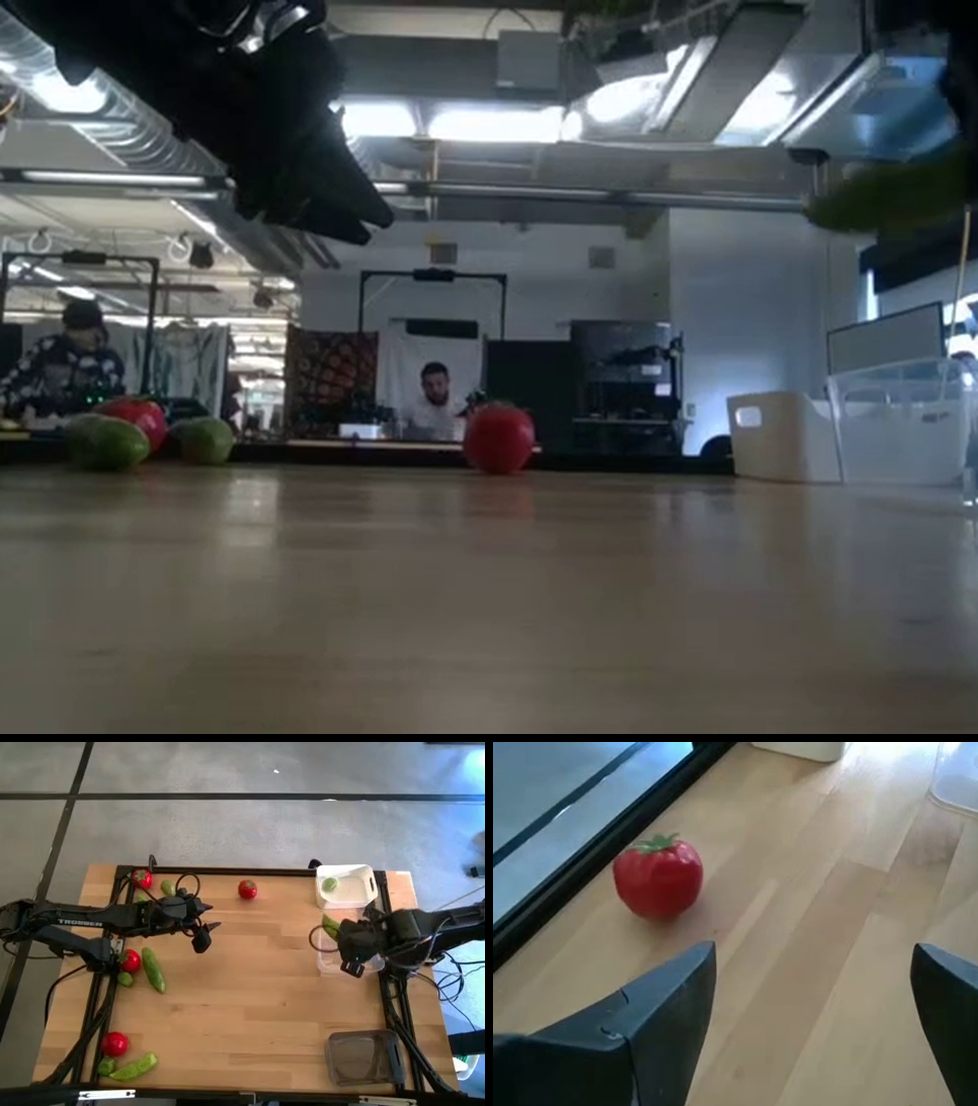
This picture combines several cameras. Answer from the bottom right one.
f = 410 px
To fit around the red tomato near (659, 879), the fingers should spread 7 cm.
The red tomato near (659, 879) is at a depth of 30 cm.
